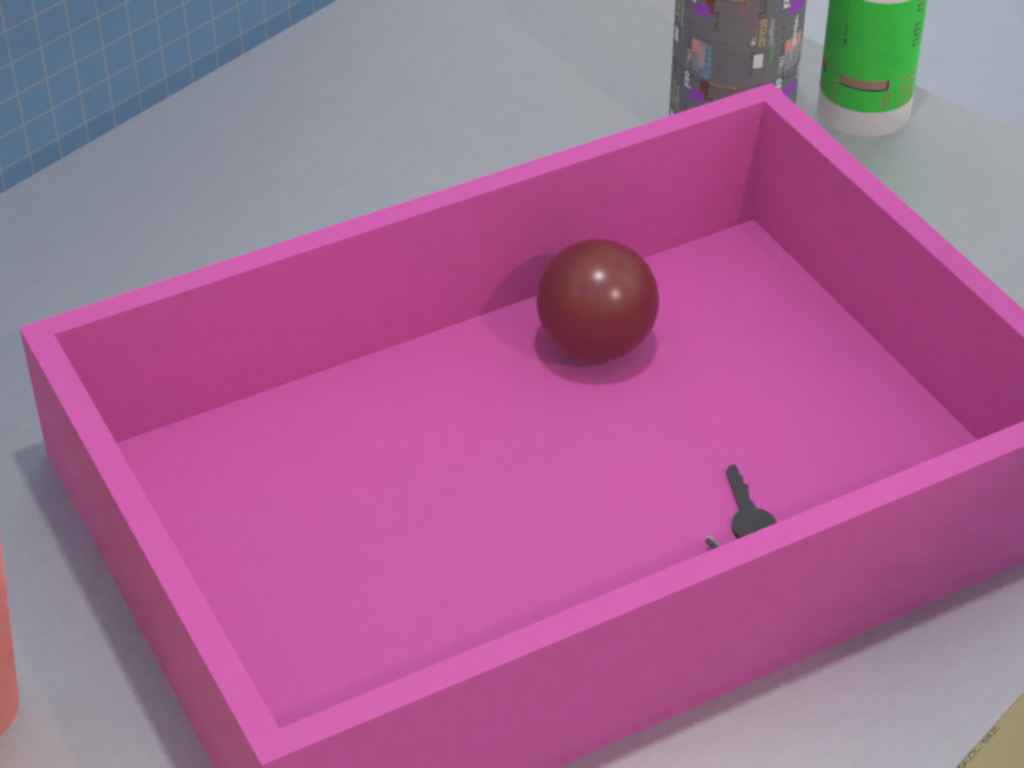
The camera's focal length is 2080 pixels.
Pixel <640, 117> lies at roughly 44 in from the camera.
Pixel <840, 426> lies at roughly 37 in from the camera.
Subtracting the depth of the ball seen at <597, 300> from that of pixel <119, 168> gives 6 in.
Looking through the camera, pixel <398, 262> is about 37 in away.
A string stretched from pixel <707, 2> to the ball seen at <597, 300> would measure 7 in.
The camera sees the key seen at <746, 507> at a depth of 35 in.
